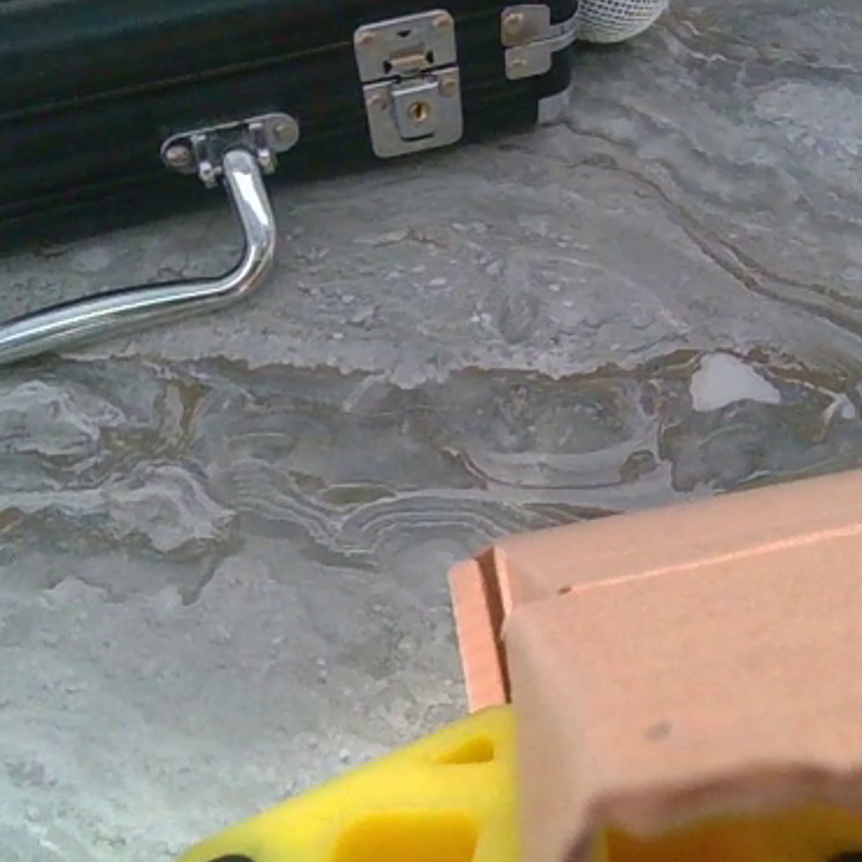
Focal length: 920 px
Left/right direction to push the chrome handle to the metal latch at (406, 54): right.
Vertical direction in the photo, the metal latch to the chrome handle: down.
